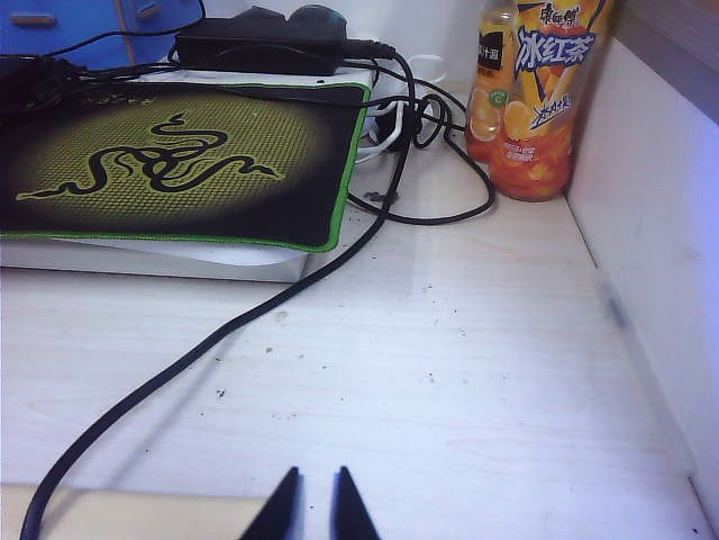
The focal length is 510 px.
The axial distance from the jaws to the bottle near (495, 59) is 39.2 centimeters.
Lining up the fingers on the bottle near (495, 59) means moving them 10.8 centimeters right and 0.7 centimeters up.
